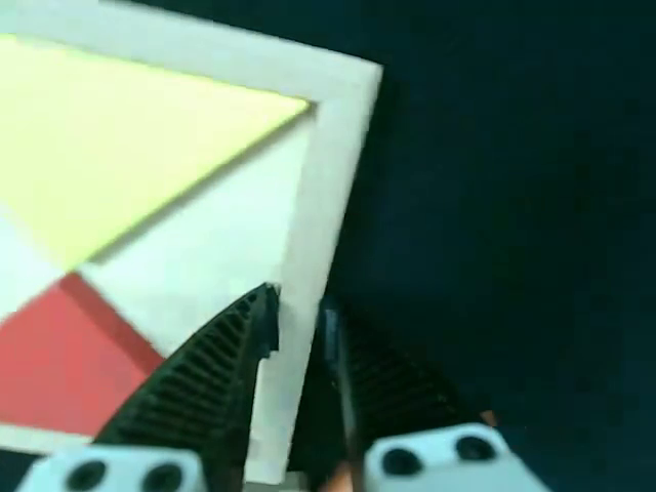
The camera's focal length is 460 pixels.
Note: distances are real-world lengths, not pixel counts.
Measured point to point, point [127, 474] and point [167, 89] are 8.4 cm apart.
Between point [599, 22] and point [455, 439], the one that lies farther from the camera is point [599, 22].
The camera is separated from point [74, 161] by 12.0 cm.
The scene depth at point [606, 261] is 14.0 cm.
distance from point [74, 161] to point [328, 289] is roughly 7.5 cm
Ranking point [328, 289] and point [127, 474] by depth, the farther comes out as point [328, 289].
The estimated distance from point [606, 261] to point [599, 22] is 6.8 cm.
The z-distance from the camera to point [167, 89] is 11.4 cm.
